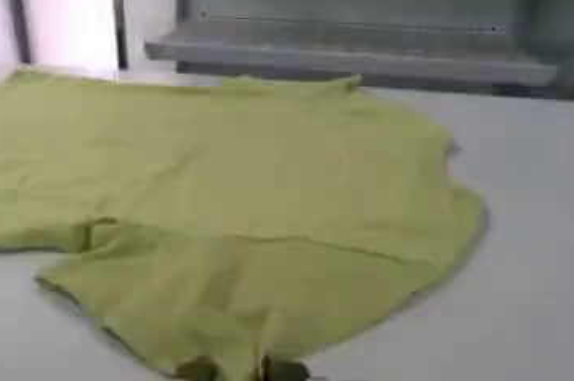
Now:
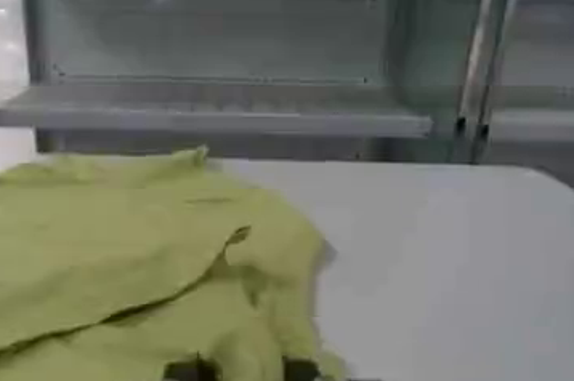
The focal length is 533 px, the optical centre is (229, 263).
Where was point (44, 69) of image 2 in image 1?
[188, 9]
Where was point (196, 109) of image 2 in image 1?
[329, 49]
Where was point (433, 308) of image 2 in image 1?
[533, 191]
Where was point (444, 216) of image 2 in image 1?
[552, 140]
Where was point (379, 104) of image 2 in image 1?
[505, 53]
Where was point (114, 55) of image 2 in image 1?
out of view
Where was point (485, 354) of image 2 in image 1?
[565, 216]
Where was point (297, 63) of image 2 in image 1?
[427, 8]
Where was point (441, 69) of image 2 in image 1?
out of view
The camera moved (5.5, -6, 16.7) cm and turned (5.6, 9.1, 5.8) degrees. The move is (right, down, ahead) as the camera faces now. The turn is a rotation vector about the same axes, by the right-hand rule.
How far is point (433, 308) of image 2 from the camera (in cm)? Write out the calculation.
Same point in image 1: (533, 191)
Lens distortion: small
With the camera's turn undone = (533, 191) rotated by (-5.6, -9.1, -5.8) degrees = (422, 223)
Disparity in y = 223 − 308 = -85 px
Pixels from centre = 223 − 263 = -40 px
Depth = (focal length × move down − pixels from centre × move ahead) / disparity = (533 × (-6) − (-40) × 16.7) / (-85) = (-3198 − (-668)) / (-85) = -2530 / (-85) = 29.8 cm
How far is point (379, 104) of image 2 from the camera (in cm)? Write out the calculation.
Same point in image 1: (505, 53)
Lens distortion: small
With the camera's turn undone = (505, 53) rotated by (-5.6, -9.1, -5.8) degrees = (381, 102)
Disparity in x = 381 − 379 = 2 px, too small to triangulate
Estimated depth ≈ 115.3 cm
